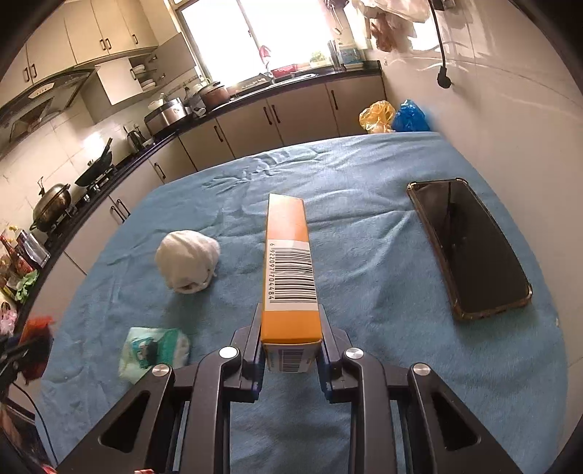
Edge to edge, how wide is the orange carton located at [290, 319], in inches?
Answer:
0.9 inches.
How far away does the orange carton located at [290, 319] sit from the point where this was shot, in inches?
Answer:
3.4 inches.
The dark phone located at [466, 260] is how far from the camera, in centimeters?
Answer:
13.2 centimeters.
